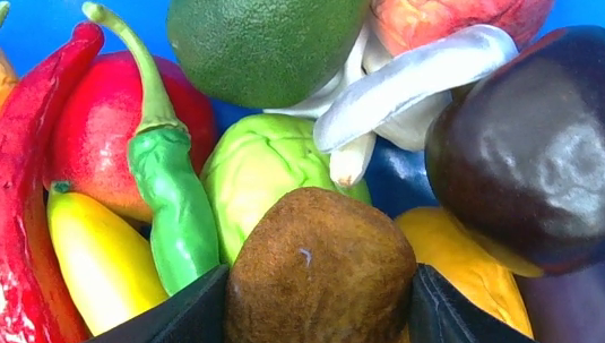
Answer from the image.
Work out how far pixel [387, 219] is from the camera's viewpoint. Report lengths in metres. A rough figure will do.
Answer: 0.13 metres.
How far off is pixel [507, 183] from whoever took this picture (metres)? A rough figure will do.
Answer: 0.11 metres.
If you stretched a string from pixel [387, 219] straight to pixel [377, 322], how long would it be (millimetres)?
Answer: 27 millimetres.
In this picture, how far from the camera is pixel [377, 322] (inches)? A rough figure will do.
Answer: 5 inches.
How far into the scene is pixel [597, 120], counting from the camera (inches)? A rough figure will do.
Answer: 4 inches.
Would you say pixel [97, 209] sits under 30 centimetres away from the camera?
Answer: Yep.
